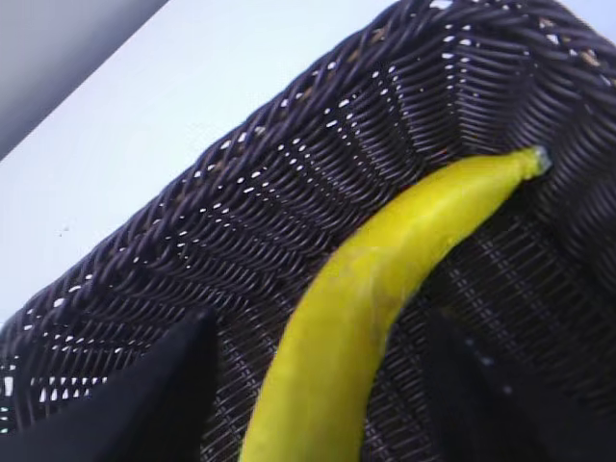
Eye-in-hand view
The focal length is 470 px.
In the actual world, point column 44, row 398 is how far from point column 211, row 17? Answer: 10.9 inches
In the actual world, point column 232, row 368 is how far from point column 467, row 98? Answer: 8.1 inches
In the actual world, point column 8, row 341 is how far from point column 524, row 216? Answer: 10.8 inches
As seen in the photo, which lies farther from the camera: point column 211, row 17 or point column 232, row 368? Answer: Point column 211, row 17
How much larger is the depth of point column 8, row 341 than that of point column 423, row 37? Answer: 1.6 inches
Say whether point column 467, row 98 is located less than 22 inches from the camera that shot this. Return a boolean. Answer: True
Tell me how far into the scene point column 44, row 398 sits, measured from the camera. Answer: 10.2 inches
